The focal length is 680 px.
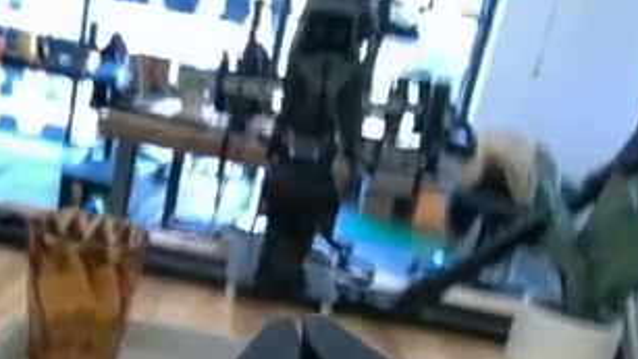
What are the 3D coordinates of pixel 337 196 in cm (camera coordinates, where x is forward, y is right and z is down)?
(72.9, 1.7, 1.9)

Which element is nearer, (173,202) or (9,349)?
(9,349)

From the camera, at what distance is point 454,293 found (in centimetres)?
82.9

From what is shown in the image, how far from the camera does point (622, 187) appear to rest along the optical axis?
2.080ft

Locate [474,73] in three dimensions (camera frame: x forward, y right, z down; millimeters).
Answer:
(4247, 914, -628)

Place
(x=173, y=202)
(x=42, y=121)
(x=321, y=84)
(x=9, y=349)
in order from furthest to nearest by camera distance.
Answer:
(x=42, y=121) → (x=173, y=202) → (x=321, y=84) → (x=9, y=349)

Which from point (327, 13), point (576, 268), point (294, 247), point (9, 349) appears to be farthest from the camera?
point (294, 247)

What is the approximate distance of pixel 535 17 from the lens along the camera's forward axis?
399.6 centimetres

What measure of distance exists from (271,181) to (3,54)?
3650 mm

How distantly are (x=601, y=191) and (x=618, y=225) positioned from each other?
37 mm

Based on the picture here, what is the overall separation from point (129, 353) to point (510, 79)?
379.1cm

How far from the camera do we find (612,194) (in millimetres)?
645

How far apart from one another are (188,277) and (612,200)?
0.426 meters

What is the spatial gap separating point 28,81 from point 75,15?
50.3 centimetres

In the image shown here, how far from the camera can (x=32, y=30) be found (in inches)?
155.87

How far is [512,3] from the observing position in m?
4.022

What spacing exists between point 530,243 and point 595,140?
11.584 feet

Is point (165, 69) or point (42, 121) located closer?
point (165, 69)

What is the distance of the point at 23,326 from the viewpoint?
493mm

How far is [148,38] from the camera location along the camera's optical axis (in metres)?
4.131

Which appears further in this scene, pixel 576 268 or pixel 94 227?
pixel 576 268

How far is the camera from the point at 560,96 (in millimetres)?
4003

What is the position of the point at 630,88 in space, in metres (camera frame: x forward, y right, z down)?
(3.960, 1.686, -0.491)
